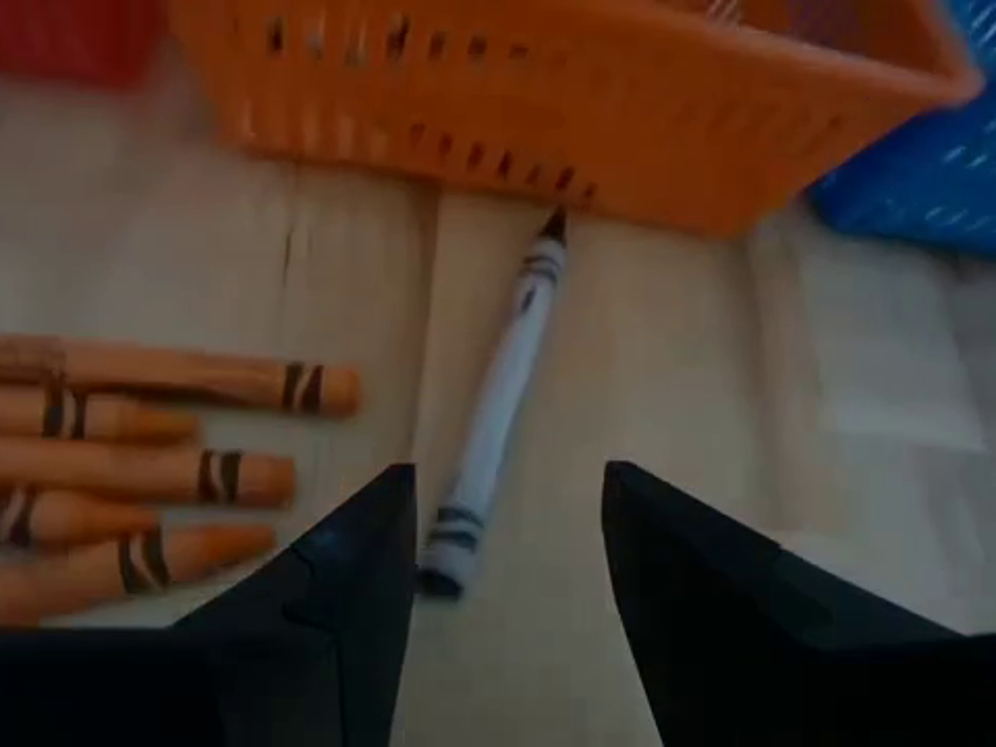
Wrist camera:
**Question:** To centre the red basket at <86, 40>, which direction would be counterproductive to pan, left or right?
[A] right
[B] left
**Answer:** A

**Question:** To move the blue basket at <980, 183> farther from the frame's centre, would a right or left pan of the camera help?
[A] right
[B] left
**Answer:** B

